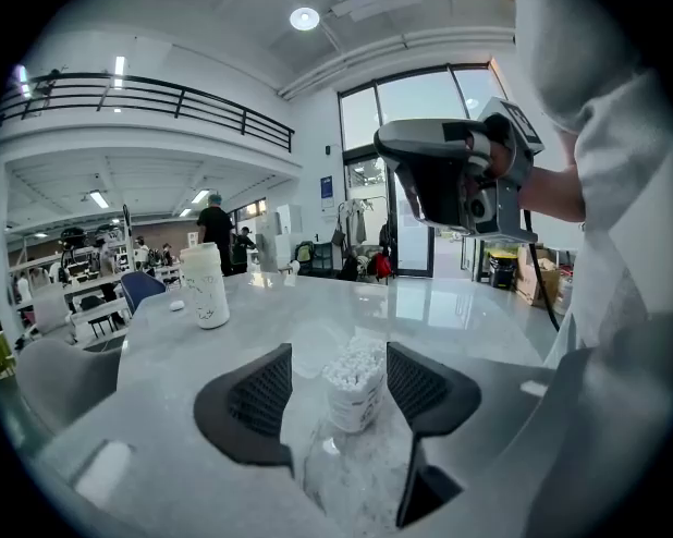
Q: So which is further, the spot at (390, 210) or the spot at (411, 306)?
A: the spot at (390, 210)
Q: does the camera sit more than 30 cm from the spot at (367, 380)
A: no
Q: dist the spot at (412, 224) to the spot at (411, 306)?
A: 294 cm
Q: From the camera, how far is the spot at (412, 224)?
A: 288 cm
Q: What's the z-distance of the spot at (228, 162) from the camera?
A: 229 cm
Q: Is the spot at (346, 121) more than 100 cm from where the picture was taken?
A: yes
